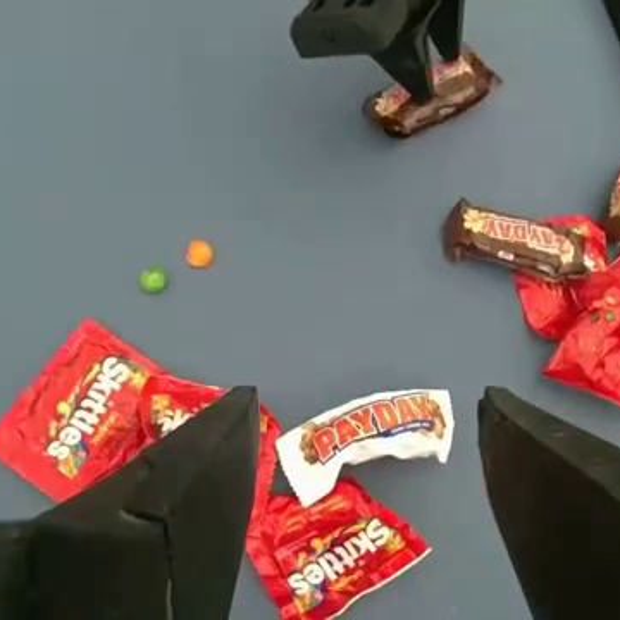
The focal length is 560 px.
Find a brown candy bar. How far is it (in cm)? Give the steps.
Pixel: (515, 241)
Endpoints: (444, 226), (590, 267)
Size in pixels = √((590 − 444)² + (267 − 226)²) = 152 px
Real size ≈ 10.0 cm
Depth = focal length × real size ÷ size in pixels = 560 × 10.0 ÷ 152 = 36.8 cm
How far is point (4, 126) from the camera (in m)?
0.34
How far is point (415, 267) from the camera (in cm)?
35.3
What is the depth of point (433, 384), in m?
0.33
